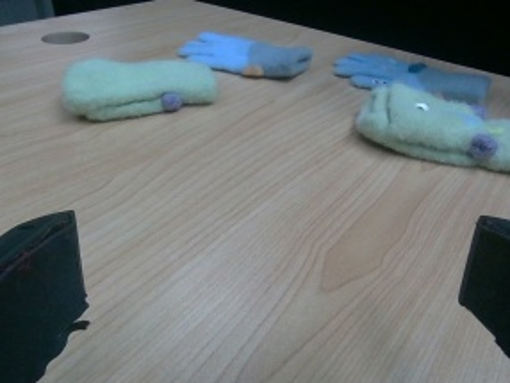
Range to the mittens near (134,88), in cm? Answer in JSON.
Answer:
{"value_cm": 27.3}
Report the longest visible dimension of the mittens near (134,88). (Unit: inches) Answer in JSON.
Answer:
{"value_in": 4.2}
